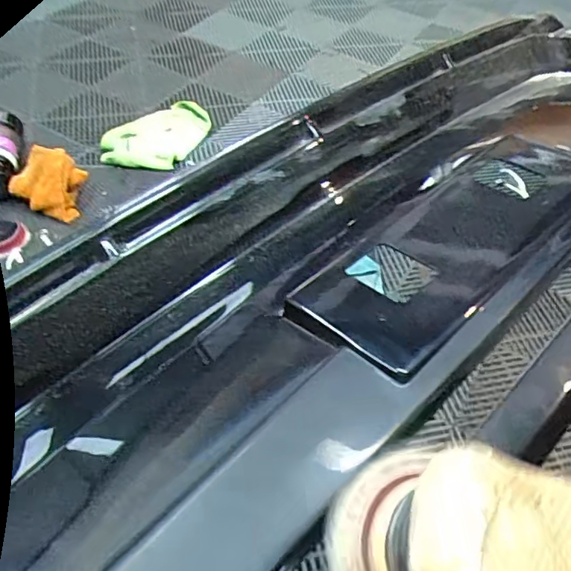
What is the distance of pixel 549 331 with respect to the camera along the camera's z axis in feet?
1.429

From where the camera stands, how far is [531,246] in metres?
0.476

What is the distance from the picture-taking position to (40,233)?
1085 mm

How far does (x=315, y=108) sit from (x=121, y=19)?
1.345 metres

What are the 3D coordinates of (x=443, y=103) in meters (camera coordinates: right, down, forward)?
(0.193, -0.223, 0.679)

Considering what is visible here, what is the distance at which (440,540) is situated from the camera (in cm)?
19.7

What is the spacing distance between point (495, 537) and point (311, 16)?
176.1 centimetres

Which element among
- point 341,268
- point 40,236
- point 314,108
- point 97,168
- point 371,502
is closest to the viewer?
point 371,502

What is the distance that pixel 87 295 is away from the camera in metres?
0.442

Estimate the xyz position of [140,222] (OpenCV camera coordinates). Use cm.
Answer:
(-12.5, -5.4, 47.6)

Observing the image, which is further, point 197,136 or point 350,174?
point 197,136

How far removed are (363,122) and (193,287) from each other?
264mm

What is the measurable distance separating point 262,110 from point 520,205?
989 millimetres

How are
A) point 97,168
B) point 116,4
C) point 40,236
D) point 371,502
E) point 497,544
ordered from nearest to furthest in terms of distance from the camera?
point 497,544
point 371,502
point 40,236
point 97,168
point 116,4

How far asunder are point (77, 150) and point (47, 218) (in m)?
0.229

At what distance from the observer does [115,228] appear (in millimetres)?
464

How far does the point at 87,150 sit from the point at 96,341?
94.5 centimetres

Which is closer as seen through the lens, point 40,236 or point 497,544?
point 497,544

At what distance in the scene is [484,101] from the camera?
73.9cm

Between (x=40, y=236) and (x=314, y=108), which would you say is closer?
(x=314, y=108)

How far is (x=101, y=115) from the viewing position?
4.547ft

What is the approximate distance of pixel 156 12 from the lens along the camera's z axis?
175.5 centimetres

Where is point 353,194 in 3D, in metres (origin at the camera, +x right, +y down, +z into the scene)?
(0.073, -0.097, 0.593)
